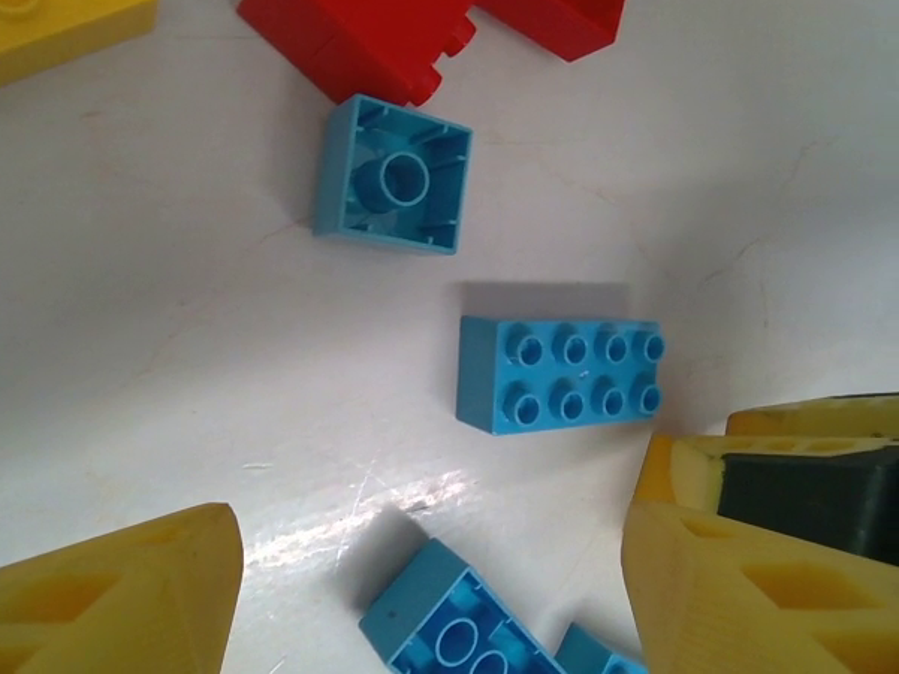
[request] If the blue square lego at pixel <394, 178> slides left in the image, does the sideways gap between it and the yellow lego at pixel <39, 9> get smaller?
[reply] Yes
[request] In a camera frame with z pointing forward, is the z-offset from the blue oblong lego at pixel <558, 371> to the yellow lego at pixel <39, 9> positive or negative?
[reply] Negative
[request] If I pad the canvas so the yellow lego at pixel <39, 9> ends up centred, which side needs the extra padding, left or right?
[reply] Left
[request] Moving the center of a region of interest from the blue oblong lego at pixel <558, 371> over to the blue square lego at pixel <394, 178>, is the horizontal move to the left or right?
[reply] Left
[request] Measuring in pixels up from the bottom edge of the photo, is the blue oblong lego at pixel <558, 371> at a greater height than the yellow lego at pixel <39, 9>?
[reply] No
